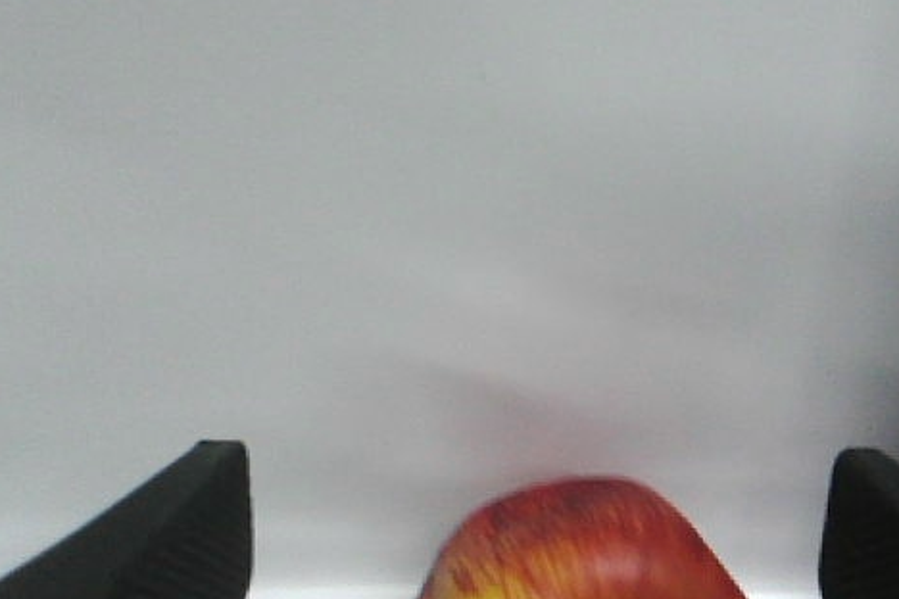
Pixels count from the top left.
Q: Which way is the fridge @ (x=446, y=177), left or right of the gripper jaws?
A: left
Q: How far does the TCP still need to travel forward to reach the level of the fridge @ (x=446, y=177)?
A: about 8.6 cm
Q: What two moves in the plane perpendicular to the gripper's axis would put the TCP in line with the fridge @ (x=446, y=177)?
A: 2.1 cm to the left, 2.1 cm up
